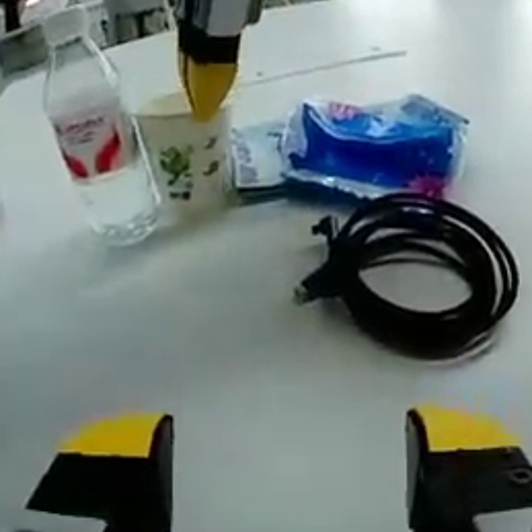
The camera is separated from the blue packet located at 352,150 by 0.33 m.
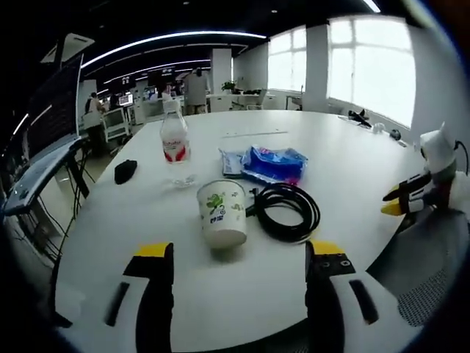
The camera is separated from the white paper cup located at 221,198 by 0.20 m.
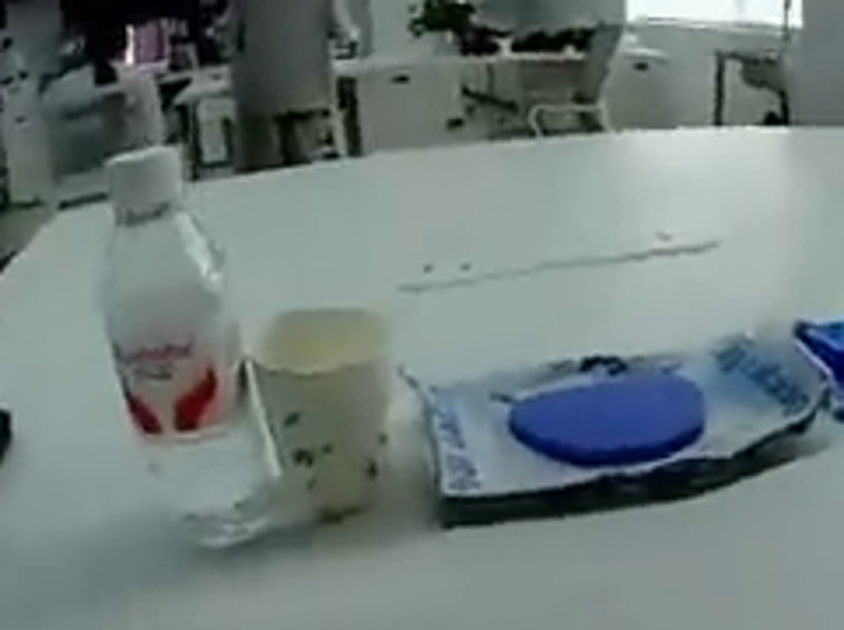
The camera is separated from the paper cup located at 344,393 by 0.31 m.
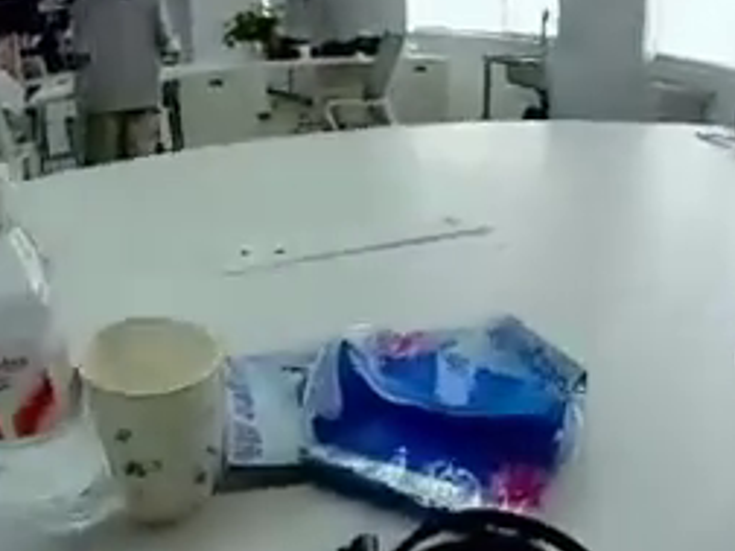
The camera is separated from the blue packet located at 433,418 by 0.30 m.
